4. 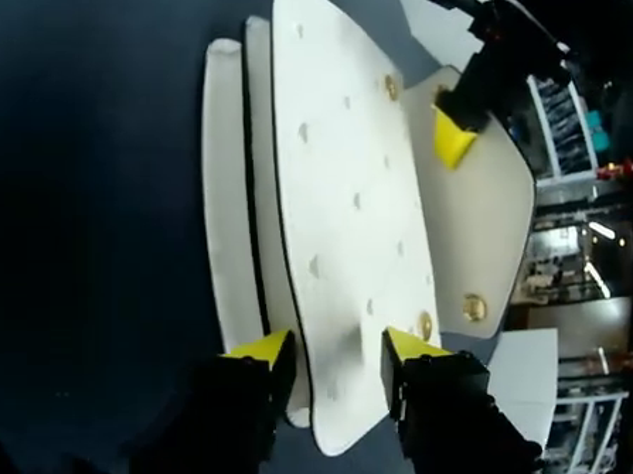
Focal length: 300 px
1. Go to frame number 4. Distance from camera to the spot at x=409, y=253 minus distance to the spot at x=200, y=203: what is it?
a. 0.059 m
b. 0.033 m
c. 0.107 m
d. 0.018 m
b
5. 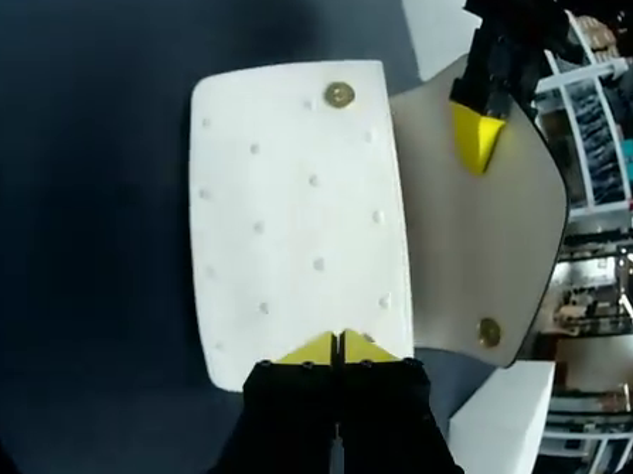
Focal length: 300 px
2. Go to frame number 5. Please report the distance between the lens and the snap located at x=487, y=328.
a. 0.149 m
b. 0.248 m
a
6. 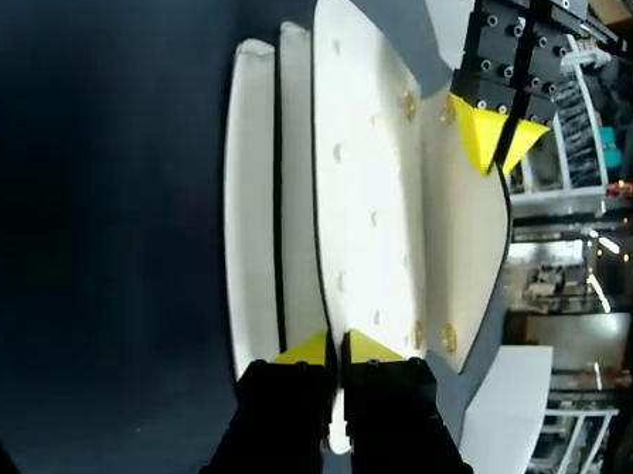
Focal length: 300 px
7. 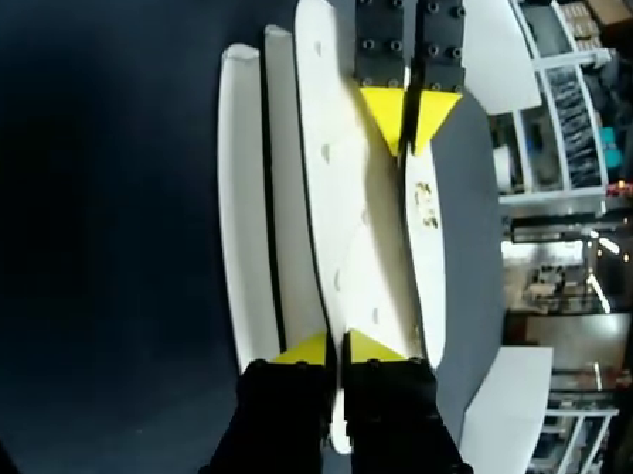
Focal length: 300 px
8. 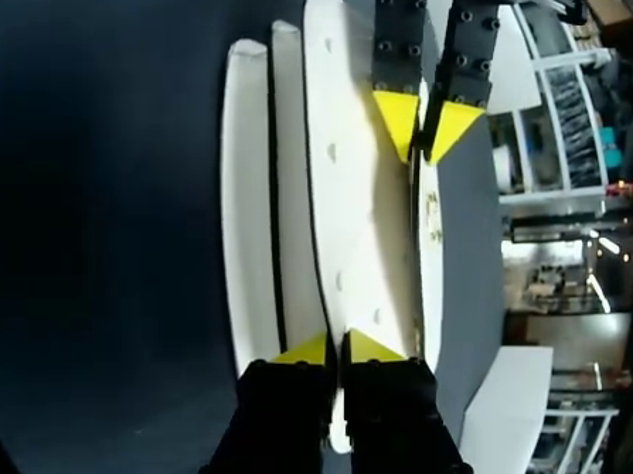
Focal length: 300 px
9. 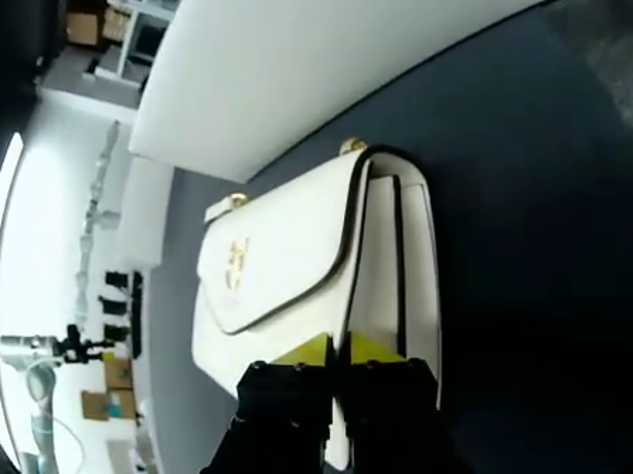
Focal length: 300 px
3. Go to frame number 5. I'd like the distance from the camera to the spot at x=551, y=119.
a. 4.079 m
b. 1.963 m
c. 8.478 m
b
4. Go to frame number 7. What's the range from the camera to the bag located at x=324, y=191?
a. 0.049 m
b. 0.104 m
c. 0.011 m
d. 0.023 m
b
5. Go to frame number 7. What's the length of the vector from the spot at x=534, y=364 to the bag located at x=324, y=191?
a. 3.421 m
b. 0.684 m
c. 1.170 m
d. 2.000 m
b
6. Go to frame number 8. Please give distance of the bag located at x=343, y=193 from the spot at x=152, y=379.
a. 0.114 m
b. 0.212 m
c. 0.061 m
a
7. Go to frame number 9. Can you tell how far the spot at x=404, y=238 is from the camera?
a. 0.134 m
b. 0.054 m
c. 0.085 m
a
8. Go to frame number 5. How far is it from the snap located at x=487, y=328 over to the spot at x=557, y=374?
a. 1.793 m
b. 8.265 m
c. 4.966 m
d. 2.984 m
c
